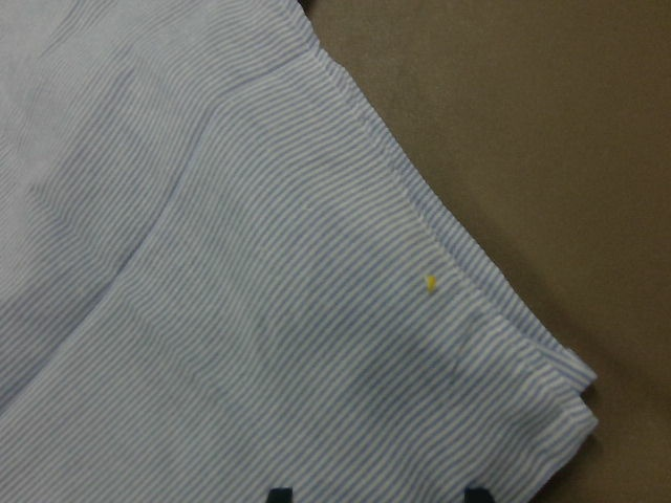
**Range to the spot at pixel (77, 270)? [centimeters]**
19.7 cm

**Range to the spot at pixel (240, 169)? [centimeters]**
17.1 cm

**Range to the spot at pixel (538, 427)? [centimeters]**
14.5 cm

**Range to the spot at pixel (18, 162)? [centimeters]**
22.2 cm

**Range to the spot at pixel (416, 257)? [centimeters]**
15.6 cm

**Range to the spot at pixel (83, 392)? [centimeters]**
18.6 cm

